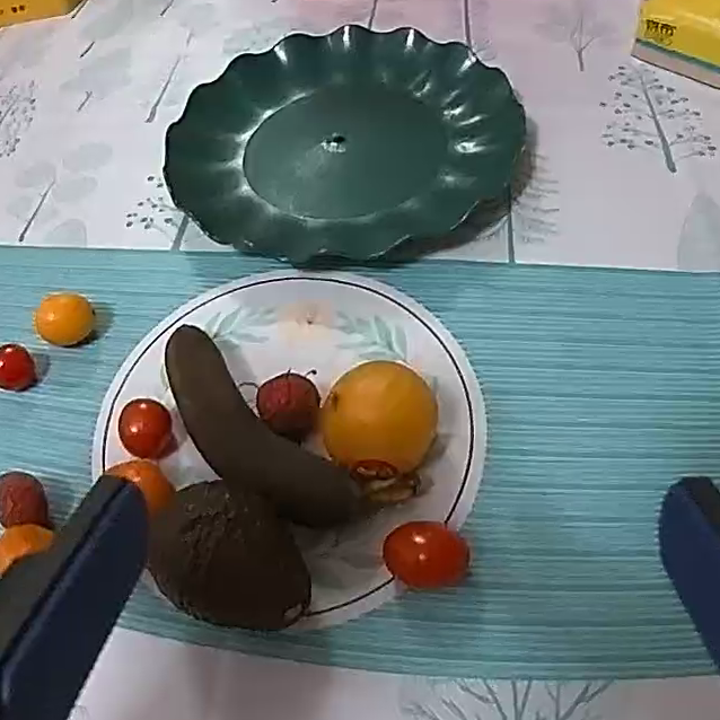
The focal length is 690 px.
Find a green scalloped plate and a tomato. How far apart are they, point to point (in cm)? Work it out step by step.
Green scalloped plate: at (354, 142), depth ≈ 46.3 cm
Tomato: at (423, 555), depth ≈ 27.0 cm
Gap across the image ≈ 21.4 cm
Depth gap = 46.3 − 27.0 = 19.3 cm
Distance = √(gap across the image² + depth gap²) = √(21.4² + 19.3²) = 28.8 cm
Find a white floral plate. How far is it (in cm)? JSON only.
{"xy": [317, 325], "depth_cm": 37.7}
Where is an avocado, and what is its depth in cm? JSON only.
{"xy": [222, 560], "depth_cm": 24.4}
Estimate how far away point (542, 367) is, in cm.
35.4
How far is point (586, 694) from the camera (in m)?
0.25
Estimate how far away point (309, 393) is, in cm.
32.6
